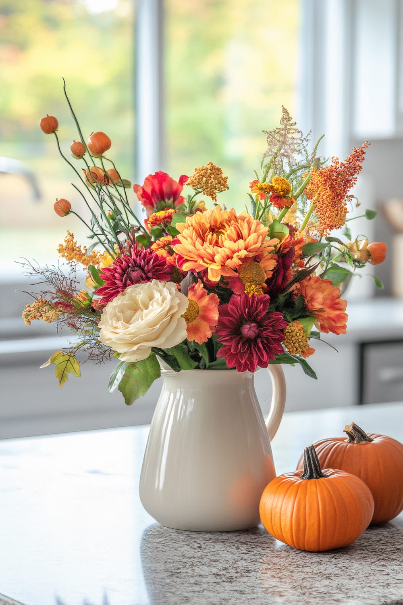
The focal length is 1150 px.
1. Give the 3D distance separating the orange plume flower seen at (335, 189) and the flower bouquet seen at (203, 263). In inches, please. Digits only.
7.1
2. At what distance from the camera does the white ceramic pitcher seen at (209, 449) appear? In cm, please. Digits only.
133.7
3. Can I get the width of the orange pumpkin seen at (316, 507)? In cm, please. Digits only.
12.6
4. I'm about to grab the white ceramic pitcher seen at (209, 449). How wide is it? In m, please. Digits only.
0.150
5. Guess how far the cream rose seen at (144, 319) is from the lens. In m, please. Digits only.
1.220
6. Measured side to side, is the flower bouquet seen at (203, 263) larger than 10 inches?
Yes.
